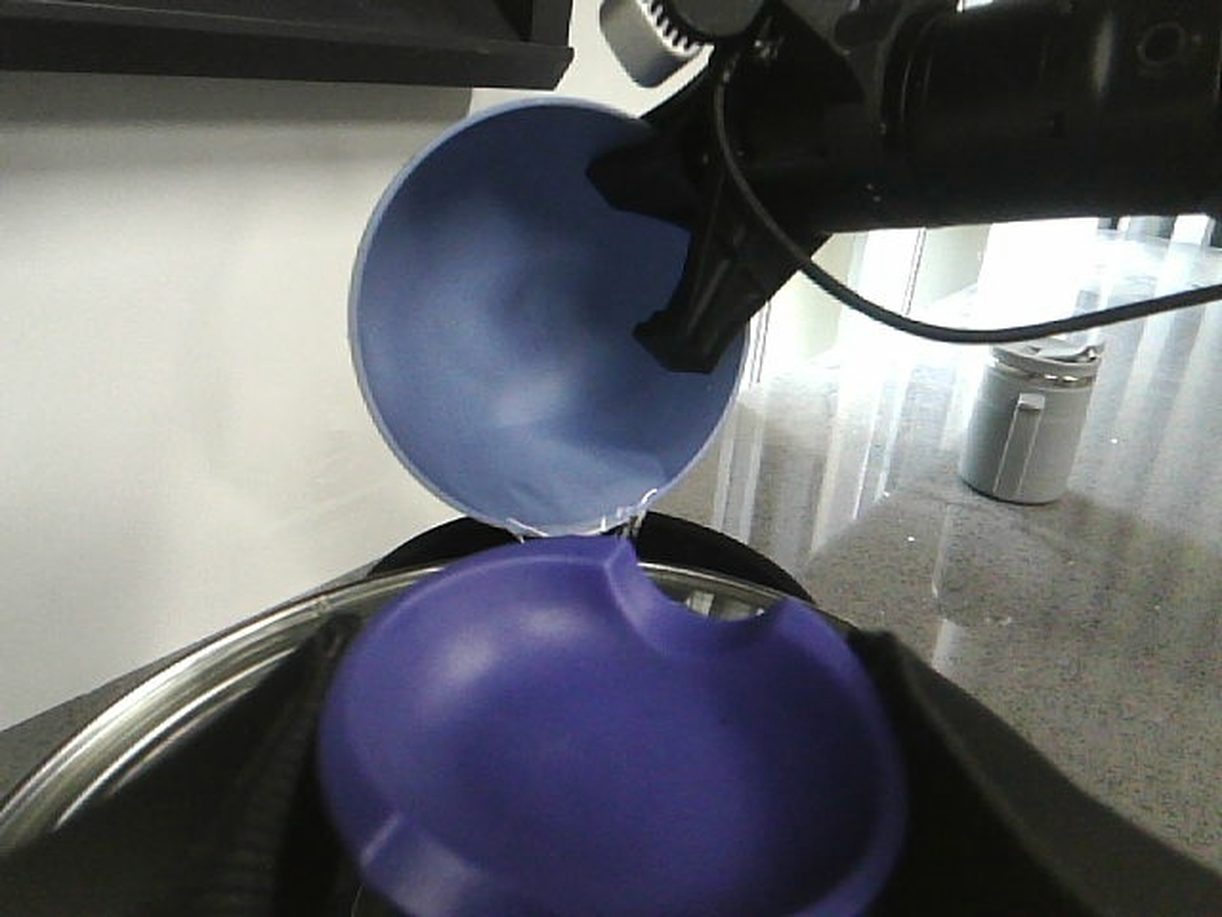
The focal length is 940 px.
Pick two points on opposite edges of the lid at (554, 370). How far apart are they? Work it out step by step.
True span: about 14.6 cm
Edges: (449, 132), (621, 522)
Apparent span = sqrt((621 - 449)^2 + (522 - 132)^2) = 426 px
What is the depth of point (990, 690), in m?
0.545
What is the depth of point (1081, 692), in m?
0.553
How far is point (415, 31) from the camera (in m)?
0.445
